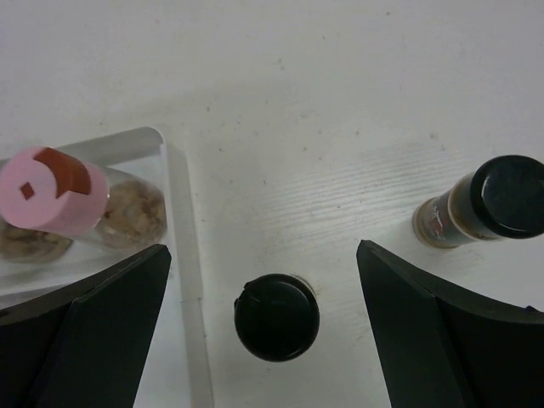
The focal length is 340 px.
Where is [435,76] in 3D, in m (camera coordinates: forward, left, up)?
(0.281, -0.137, 0.111)

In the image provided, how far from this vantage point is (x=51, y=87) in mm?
322

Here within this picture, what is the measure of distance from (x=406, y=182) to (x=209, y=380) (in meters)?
0.22

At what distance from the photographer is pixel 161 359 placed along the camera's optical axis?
0.849 feet

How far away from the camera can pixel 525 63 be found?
27.4 centimetres

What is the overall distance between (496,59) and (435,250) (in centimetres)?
17.1

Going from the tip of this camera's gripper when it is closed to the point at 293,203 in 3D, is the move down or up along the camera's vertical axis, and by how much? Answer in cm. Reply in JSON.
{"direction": "up", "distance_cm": 2.2}

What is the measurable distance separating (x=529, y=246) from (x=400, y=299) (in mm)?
215

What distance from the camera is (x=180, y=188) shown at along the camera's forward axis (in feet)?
0.86

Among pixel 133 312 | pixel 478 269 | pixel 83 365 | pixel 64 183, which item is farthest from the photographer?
pixel 478 269

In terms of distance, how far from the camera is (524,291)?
24.2 cm

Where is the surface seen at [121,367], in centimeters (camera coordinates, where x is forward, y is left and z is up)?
(10.2, 4.7, -5.0)

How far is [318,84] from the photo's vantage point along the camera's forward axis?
29.1 cm

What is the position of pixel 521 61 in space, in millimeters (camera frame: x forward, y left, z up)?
(275, -206, 121)

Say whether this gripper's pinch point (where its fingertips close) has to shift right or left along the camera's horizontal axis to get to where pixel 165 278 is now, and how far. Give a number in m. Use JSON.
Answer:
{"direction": "left", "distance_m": 0.042}

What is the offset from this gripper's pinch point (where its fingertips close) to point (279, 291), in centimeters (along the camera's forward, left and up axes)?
(1.0, -0.8, -2.1)

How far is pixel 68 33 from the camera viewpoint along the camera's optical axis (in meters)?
0.33

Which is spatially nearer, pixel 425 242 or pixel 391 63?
pixel 425 242

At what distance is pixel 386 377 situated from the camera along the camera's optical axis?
11.2cm

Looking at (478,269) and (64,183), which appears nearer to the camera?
(64,183)

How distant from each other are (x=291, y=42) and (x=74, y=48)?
0.21 m

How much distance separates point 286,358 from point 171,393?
0.15 meters

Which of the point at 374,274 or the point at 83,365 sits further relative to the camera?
the point at 374,274

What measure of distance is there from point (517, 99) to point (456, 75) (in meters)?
0.05

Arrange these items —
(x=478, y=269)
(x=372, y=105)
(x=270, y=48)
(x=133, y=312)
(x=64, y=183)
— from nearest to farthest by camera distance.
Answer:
1. (x=133, y=312)
2. (x=64, y=183)
3. (x=478, y=269)
4. (x=372, y=105)
5. (x=270, y=48)

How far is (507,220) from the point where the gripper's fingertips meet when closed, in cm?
11.5

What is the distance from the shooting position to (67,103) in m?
0.32
